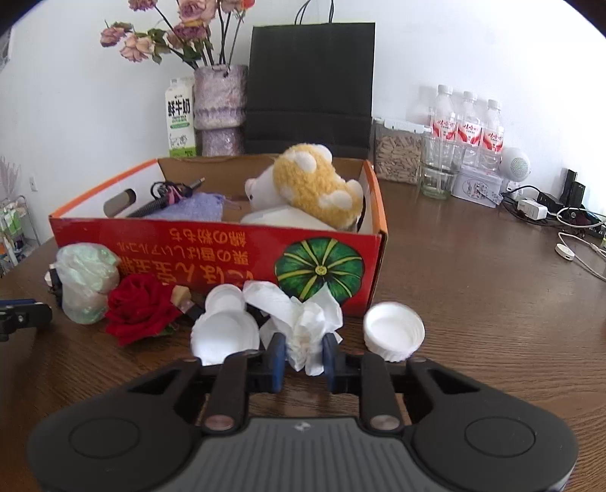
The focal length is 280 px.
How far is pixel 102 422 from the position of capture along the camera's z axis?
0.151 ft

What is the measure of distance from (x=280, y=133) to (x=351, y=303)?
17.67 inches

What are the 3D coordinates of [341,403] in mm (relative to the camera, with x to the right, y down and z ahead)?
(22, 75, 150)

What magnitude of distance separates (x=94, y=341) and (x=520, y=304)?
1.278 ft

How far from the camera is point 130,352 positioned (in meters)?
0.170

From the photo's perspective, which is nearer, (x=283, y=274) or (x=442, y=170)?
(x=283, y=274)

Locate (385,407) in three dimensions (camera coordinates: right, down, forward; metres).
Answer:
(0.020, 0.033, 0.062)

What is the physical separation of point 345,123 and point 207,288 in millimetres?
429

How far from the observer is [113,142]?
715mm

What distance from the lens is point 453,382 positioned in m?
0.073

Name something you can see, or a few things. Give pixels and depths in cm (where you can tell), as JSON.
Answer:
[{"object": "box", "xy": [227, 261], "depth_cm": 19.2}, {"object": "tissue", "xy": [303, 322]}]

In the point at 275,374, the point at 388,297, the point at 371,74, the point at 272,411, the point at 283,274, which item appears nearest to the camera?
the point at 275,374

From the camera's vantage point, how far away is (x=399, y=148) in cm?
48.7

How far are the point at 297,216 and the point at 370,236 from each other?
10.0 cm

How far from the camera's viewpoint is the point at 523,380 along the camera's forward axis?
0.151 m

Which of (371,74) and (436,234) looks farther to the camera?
(371,74)

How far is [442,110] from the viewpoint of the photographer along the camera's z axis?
0.469m

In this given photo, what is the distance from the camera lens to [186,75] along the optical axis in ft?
1.850
